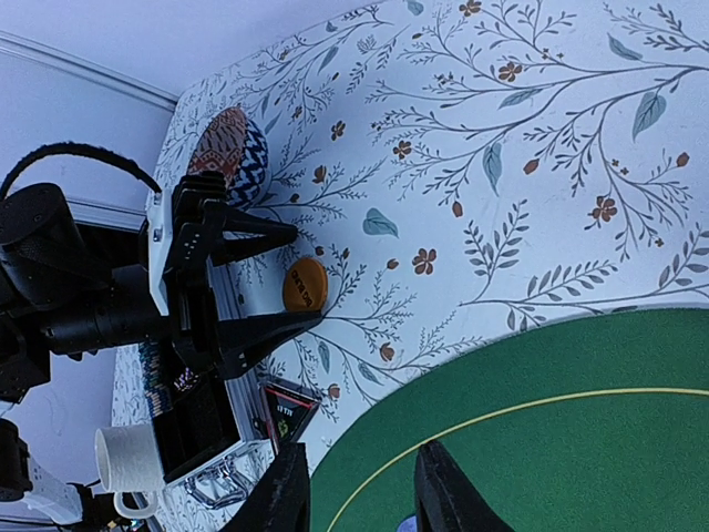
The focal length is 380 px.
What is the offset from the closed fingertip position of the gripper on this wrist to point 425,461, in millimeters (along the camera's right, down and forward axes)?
(16, -4, -11)

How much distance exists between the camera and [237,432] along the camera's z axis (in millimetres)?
266

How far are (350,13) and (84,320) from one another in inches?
14.01

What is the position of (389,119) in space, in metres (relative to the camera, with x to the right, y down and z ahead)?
(0.024, -0.105, 0.262)

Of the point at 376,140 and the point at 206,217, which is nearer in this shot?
the point at 206,217

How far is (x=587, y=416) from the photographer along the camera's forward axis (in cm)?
14.4

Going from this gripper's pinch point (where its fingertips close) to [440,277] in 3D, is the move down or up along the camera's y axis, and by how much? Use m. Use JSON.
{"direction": "up", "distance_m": 0.044}

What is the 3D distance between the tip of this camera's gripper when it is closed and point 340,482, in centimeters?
16.9

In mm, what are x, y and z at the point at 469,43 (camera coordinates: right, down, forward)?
(78, -153, 225)

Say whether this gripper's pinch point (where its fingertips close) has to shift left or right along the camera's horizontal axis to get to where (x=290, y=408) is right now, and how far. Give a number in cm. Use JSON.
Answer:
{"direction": "left", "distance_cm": 5.1}

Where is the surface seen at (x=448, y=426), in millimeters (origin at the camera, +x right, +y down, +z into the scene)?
(50, 89, 191)

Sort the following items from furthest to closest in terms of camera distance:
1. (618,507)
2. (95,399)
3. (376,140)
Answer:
1. (95,399)
2. (376,140)
3. (618,507)

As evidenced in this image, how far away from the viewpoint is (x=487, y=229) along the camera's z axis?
0.654 feet

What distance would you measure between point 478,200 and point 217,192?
0.14 m

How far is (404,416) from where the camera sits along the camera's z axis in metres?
0.21

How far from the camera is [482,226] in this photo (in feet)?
0.66

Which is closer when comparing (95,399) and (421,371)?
(421,371)

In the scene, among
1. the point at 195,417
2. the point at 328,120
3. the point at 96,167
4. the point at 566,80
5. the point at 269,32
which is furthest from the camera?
the point at 96,167

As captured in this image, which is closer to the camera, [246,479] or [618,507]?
[618,507]

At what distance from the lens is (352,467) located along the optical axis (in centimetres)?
22.7

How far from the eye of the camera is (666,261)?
0.13 metres

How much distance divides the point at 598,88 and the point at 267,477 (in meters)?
0.23

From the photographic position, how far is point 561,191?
17.4 cm

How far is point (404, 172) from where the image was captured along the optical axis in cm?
24.5

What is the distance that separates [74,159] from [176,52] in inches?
11.89

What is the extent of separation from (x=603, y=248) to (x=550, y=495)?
4.89 inches

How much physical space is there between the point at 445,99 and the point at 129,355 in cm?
63.3
